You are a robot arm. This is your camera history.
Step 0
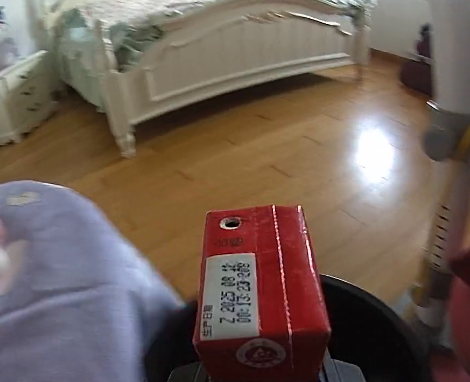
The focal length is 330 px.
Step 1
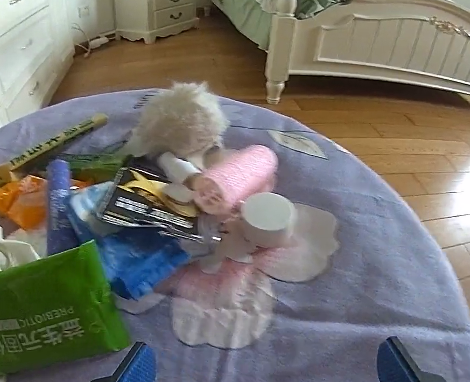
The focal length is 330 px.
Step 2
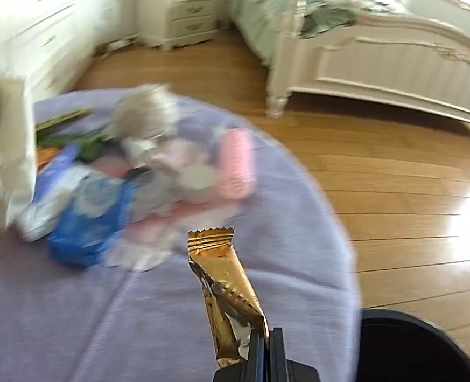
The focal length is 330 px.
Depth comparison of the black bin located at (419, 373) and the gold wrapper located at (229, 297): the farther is the black bin.
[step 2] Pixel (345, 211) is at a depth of 112 cm.
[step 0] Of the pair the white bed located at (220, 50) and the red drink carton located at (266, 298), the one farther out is the white bed.
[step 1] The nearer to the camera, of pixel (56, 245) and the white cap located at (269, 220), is pixel (56, 245).
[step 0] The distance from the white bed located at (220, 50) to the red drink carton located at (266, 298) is 177 cm.
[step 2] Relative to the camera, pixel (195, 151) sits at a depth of 34 cm.
